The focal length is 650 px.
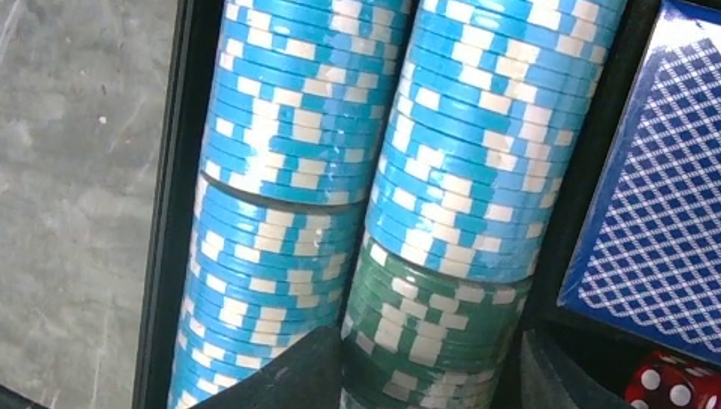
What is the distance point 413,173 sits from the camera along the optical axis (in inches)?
5.11

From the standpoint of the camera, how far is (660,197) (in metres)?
0.123

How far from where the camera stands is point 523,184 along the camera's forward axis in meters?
0.125

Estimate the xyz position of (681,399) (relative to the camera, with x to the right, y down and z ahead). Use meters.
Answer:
(0.070, 0.042, 0.131)

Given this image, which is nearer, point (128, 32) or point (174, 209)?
point (174, 209)

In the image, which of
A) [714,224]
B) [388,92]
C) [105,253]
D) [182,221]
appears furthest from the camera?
[105,253]

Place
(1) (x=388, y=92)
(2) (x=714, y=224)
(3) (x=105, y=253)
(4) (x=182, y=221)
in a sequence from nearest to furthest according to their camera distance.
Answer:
1. (2) (x=714, y=224)
2. (1) (x=388, y=92)
3. (4) (x=182, y=221)
4. (3) (x=105, y=253)

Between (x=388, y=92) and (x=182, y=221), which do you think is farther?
(x=182, y=221)

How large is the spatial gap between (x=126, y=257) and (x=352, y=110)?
121mm

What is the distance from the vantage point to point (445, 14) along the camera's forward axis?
123 mm

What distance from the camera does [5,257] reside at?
0.255 meters

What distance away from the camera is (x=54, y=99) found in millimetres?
230

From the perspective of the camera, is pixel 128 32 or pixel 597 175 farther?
pixel 128 32

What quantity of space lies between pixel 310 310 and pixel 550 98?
0.075 meters

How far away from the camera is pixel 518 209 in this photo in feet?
0.417

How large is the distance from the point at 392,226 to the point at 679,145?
2.31 inches

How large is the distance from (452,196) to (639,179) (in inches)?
1.47

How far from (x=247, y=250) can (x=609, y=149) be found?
0.266 ft

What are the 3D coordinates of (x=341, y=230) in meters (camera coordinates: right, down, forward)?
(-0.004, 0.006, 0.154)

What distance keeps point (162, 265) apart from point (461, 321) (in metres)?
0.083

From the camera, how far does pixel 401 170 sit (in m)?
0.132

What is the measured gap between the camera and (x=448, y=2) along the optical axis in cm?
12.2

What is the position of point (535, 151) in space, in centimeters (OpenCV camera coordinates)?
(3.4, -1.0, 12.3)
